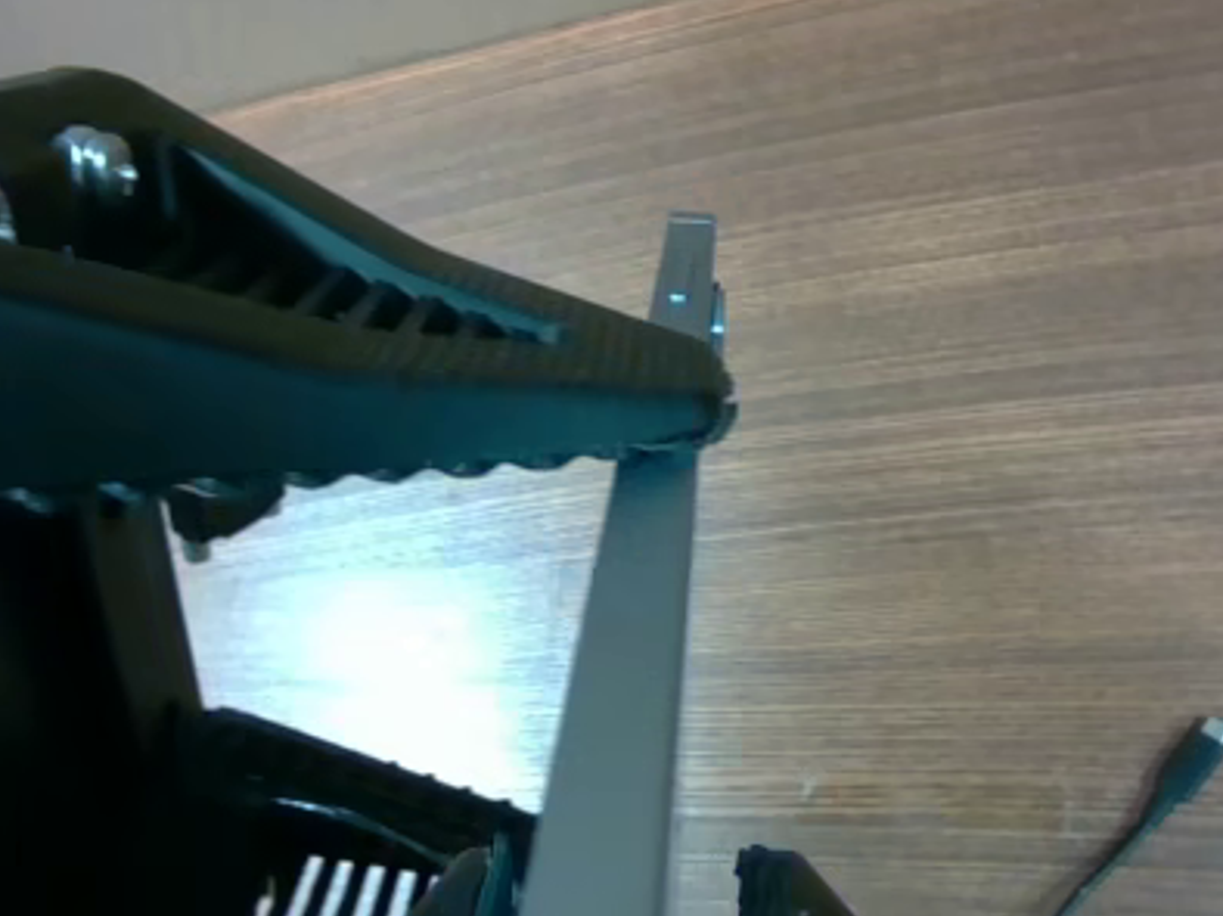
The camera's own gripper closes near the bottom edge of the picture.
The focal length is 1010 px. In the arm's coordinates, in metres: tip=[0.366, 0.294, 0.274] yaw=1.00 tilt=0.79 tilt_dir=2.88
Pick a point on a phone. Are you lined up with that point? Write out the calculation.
Phone: pixel (640, 594)
Where the gripper would land if it went straight down: (631, 897)
Error right in the image ~ 0.005 m
Error up in the image ~ 0.026 m
Image right, in the arm's axes = (cos(yaw), sin(yaw)) = (cos(1.00), sin(1.00)) = (0.540, 0.841)
Image up, in the arm's axes = (-sin(yaw), cos(yaw)) = (-0.841, 0.540)
Move = error right * image right + error up * image up = 0.005 * (0.540, 0.841) + 0.026 * (-0.841, 0.540) = (-0.019, 0.018) m
Goal = tip + move = (0.366, 0.294) + (-0.019, 0.018) = (0.347, 0.312) m
Distance to move = sqrt((-0.019)**2 + 0.018**2) = 0.026 m
Lined up (within 0.02 m)? 0.026 >= 0.02, so no
